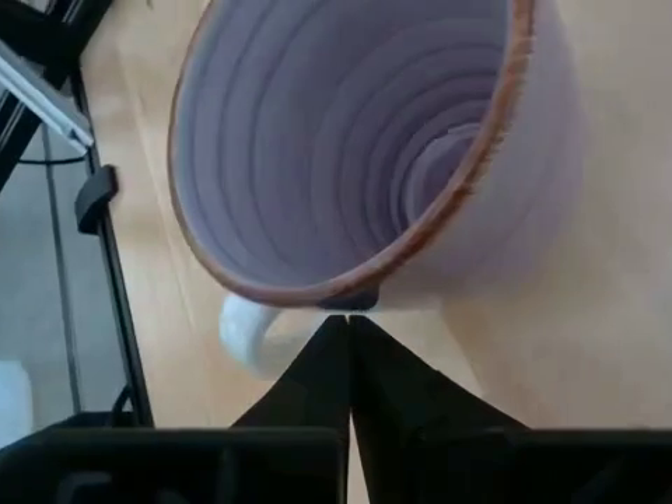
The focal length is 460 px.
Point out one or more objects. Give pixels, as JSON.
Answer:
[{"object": "handle", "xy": [240, 325]}]

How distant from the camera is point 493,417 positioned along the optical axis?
63mm

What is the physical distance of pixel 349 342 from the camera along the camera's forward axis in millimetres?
90

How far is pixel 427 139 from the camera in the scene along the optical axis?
0.162m

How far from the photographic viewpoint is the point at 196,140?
0.391 ft

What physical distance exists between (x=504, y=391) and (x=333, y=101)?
0.366 ft

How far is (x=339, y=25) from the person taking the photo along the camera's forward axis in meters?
0.131

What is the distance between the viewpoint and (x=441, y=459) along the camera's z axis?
5.3 centimetres

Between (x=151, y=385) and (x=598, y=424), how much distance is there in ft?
0.781

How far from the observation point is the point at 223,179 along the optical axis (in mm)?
121

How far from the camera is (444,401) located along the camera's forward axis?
6.7 cm

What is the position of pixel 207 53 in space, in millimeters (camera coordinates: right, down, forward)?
(-35, -53, 121)

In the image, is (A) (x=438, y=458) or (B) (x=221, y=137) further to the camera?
(B) (x=221, y=137)

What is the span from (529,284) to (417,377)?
9.7 cm

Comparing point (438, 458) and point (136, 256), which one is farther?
point (136, 256)

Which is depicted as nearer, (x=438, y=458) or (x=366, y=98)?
(x=438, y=458)

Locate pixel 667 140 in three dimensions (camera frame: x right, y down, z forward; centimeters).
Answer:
(9.8, -3.3, 13.9)

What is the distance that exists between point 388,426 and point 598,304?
103mm
